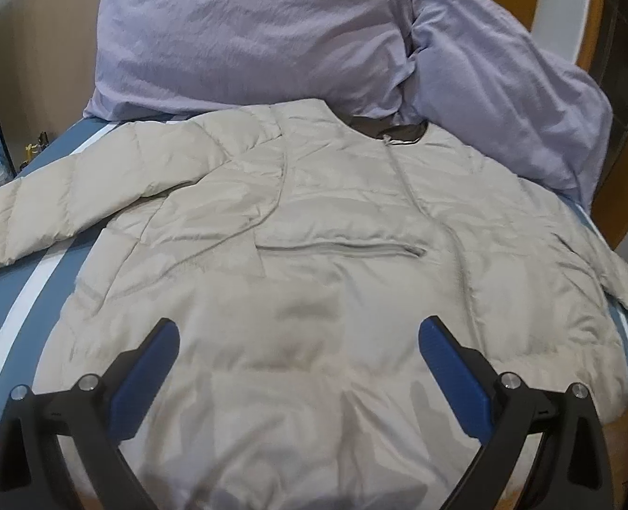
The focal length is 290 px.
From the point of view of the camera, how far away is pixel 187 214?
222 mm

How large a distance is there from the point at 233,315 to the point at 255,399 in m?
0.051

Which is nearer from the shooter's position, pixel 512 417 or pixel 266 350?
pixel 512 417

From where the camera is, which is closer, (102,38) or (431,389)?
(431,389)

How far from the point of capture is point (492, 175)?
0.409 metres

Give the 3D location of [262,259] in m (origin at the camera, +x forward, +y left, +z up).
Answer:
(0.192, 0.034, -0.003)

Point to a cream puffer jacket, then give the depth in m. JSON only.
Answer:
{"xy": [311, 273], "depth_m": 0.187}

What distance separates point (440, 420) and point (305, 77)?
470 mm

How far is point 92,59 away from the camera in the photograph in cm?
45.0

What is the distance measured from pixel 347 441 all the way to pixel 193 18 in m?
0.553

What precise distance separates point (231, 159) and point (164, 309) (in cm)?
20.3

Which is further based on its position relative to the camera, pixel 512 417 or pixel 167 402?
pixel 167 402

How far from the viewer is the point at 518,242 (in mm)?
256

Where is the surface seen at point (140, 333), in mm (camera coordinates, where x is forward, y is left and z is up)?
(138, 96, -45)

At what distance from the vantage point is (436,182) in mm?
350

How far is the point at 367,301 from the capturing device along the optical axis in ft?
0.577

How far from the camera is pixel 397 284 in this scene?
186 mm

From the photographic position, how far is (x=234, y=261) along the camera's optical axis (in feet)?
0.612
